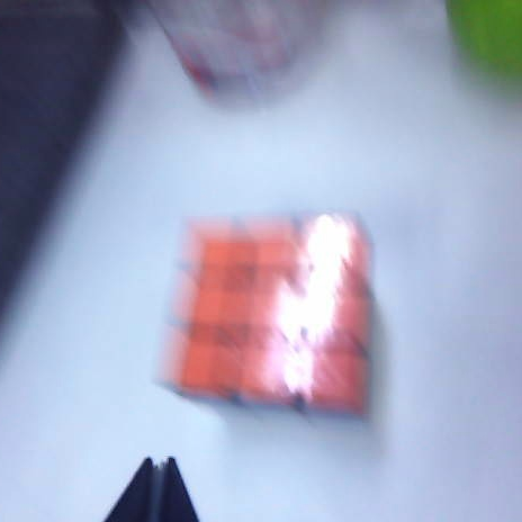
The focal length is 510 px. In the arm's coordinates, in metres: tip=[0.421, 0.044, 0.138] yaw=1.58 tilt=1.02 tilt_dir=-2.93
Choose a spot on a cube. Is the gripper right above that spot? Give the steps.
Cube: at (273, 315)
Going straight down, the gripper lands at: (274, 489)
Gap right in the picture ≈ 0.013 m
Gap up in the picture ≈ 0.045 m
Picture right, in the arm's axes = (cos(yaw), sin(yaw)) = (cos(1.58), sin(1.58)) = (-0.009, 1.000)
Picture up, in the arm's axes = (-sin(yaw), cos(yaw)) = (-1.000, -0.009)
Move = gap right × picture right + gap up × picture up = 0.013 × (-0.009, 1.000) + 0.045 × (-1.000, -0.009) = (-0.045, 0.013) m
New position = tip + move = (0.421, 0.044) + (-0.045, 0.013) = (0.376, 0.057) m
Length of the move = √((-0.045)² + 0.013²) = 0.047 m
Lined up (within 0.02 m)? 0.047 ≥ 0.02, so no
